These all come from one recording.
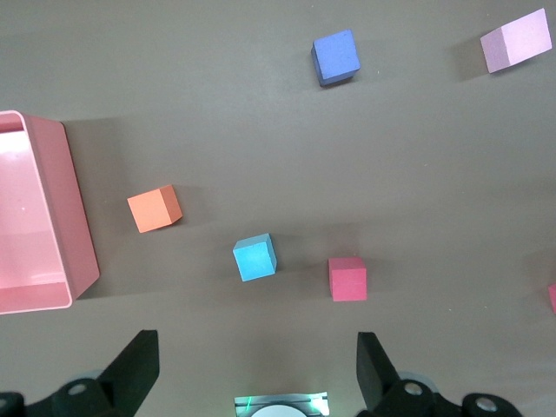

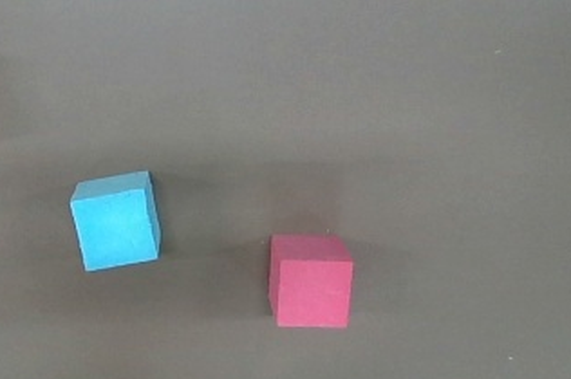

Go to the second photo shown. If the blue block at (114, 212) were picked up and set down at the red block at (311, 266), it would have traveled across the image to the right.
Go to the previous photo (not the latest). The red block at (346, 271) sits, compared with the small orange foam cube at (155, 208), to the right in the photo.
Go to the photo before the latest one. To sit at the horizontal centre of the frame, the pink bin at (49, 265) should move right.
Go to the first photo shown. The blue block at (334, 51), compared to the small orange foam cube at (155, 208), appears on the right side in the image.
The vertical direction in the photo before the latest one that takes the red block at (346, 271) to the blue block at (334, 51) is up.
